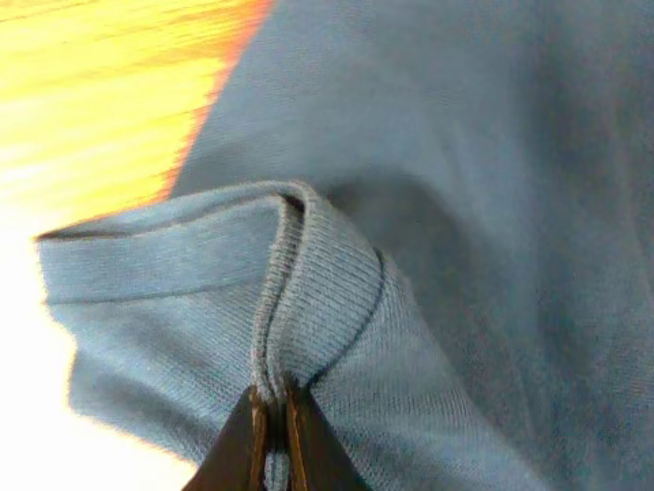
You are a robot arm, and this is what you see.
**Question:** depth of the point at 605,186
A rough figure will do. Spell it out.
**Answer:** Thirteen centimetres.

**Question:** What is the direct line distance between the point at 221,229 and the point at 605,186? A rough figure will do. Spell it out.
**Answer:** Eleven centimetres.

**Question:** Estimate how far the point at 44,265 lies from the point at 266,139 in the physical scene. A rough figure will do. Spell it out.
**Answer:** Seven centimetres.

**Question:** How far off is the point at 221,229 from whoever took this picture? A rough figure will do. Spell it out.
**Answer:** Eleven centimetres.

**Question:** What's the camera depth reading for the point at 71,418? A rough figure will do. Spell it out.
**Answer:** Twelve centimetres.

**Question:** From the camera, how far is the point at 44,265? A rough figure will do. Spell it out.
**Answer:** Twelve centimetres.

